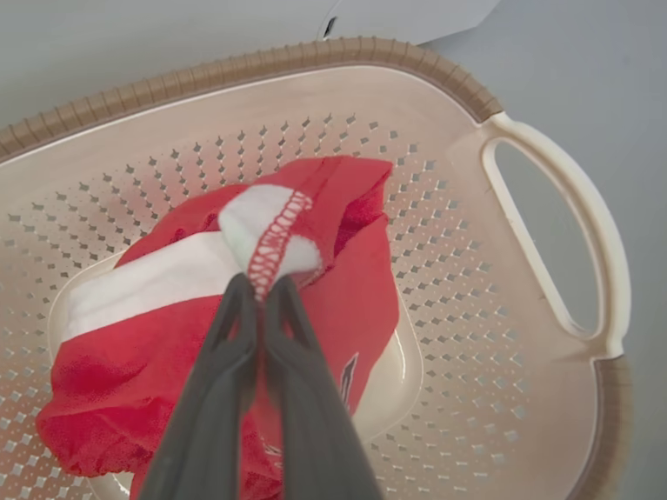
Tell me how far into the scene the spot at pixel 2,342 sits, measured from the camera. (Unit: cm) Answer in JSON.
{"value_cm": 20.2}

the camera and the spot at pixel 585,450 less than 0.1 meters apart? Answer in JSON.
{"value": false}

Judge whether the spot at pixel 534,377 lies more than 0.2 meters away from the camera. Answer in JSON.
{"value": true}

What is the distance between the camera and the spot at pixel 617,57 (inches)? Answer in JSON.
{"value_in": 17.4}

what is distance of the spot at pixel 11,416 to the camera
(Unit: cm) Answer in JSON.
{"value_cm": 19.3}

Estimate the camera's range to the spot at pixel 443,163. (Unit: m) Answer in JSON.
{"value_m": 0.269}

